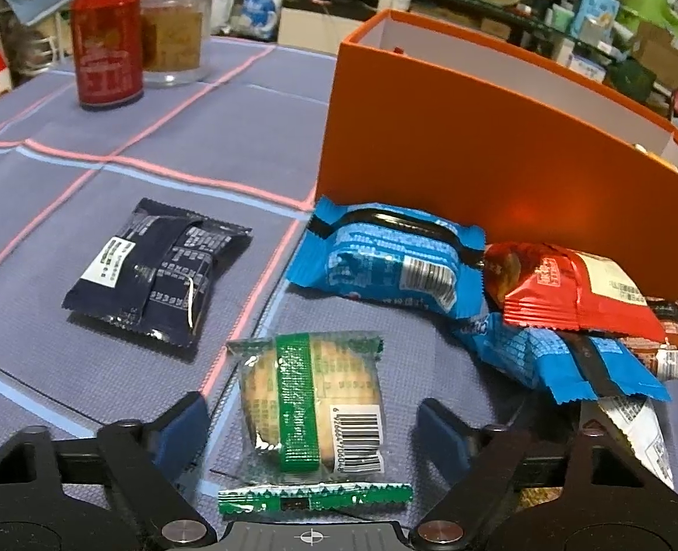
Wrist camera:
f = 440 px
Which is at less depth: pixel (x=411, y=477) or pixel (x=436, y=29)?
pixel (x=411, y=477)

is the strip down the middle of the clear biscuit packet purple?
no, the strip on that packet is green.

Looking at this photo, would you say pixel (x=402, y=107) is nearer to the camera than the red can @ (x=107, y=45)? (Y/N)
Y

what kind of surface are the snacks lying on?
they're on a bluish-grey cloth with pink and light blue lines.

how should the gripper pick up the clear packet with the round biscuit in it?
grip it gently by the sides so the biscuit inside doesn't get crushed.

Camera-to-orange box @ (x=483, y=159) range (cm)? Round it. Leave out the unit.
21

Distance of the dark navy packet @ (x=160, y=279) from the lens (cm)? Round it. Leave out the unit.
18

